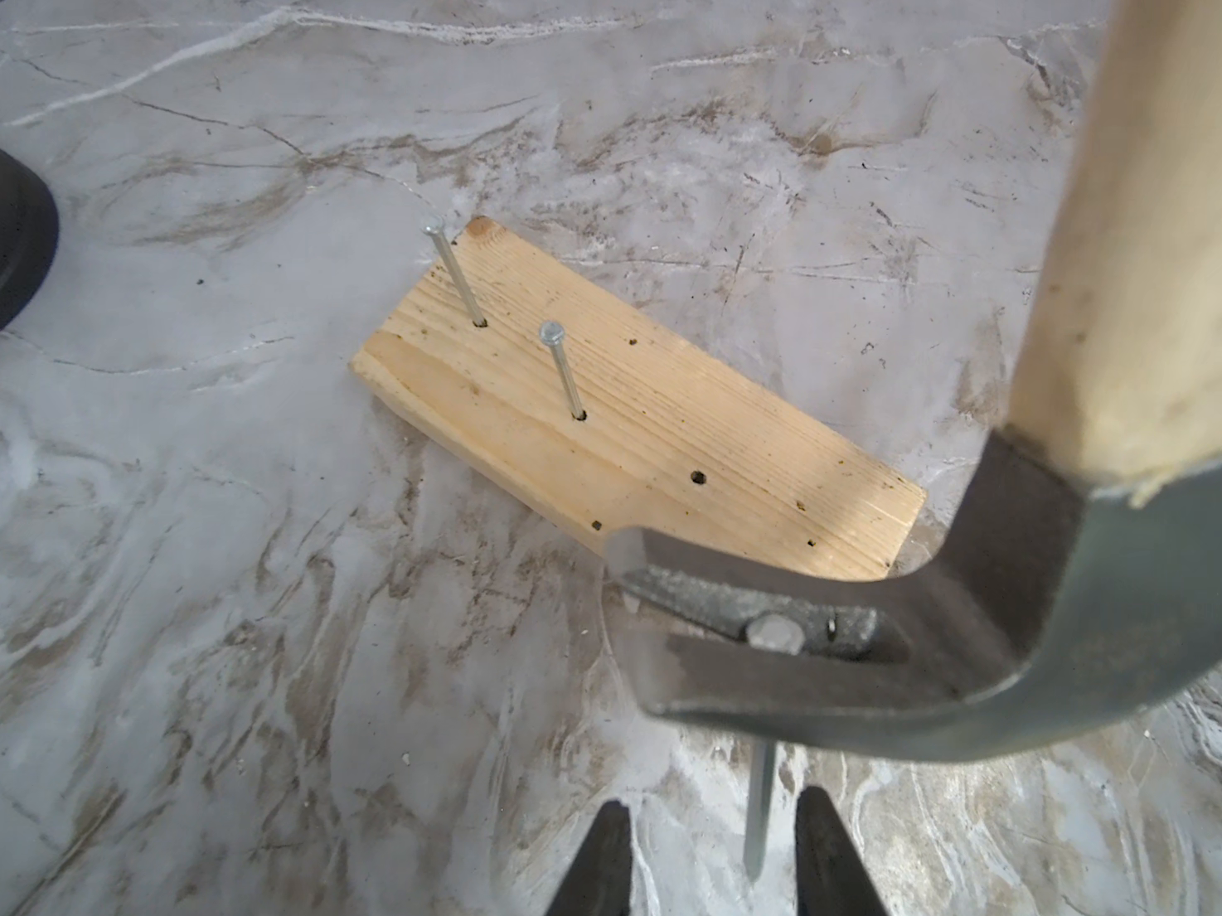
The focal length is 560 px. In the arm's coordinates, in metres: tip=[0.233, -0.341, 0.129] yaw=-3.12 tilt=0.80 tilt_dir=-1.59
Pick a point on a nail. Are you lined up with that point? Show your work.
Nail: pixel (434, 230)
Going straight down, the gripper lands at: (682, 769)
Gap right in the image ≈ -0.093 m
Gap up in the image ≈ 0.177 m
Image right, in the arm's axes = (cos(yaw), sin(yaw)) = (cos(-3.12), sin(-3.12)) = (-1.000, -0.022)
Image up, in the arm's axes = (-sin(yaw), cos(yaw)) = (0.022, -1.000)
Move = gap right × image right + gap up × image up = -0.093 × (-1.000, -0.022) + 0.177 × (0.022, -1.000) = (0.097, -0.175) m
Target = tip + move = (0.233, -0.341) + (0.097, -0.175) = (0.330, -0.516) m
Distance to move = √(0.097² + (-0.175)²) = 0.200 m
Lined up (within 0.02 m)? 0.200 ≥ 0.02, so no
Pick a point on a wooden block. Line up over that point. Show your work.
Wooden block: pixel (695, 458)
Going straight down, the gripper lands at: (682, 769)
Gap right in the image ≈ 0.004 m
Gap up in the image ≈ 0.096 m
Image right, in the arm's axes = (cos(yaw), sin(yaw)) = (cos(-3.12), sin(-3.12)) = (-1.000, -0.022)
Image up, in the arm's axes = (-sin(yaw), cos(yaw)) = (0.022, -1.000)
Move = gap right × image right + gap up × image up = 0.004 × (-1.000, -0.022) + 0.096 × (0.022, -1.000) = (-0.002, -0.096) m
Target = tip + move = (0.233, -0.341) + (-0.002, -0.096) = (0.231, -0.437) m
Distance to move = √((-0.002)² + (-0.096)²) = 0.096 m
Already lined up (within 0.02 m)? 0.096 ≥ 0.02, so no
